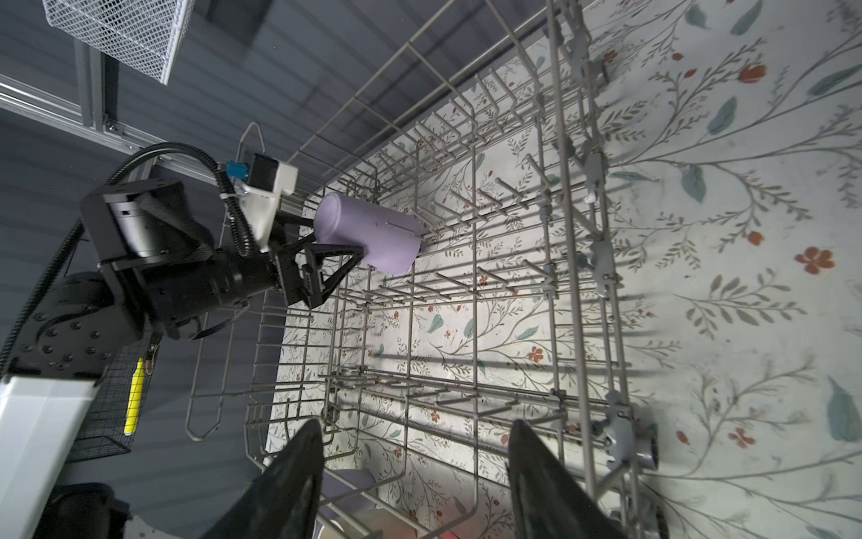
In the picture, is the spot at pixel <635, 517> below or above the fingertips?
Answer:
below
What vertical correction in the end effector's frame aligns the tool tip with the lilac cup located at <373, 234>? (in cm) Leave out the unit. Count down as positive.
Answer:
5.5
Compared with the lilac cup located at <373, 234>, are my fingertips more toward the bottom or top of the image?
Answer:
bottom
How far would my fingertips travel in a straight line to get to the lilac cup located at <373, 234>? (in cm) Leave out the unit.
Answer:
30.4
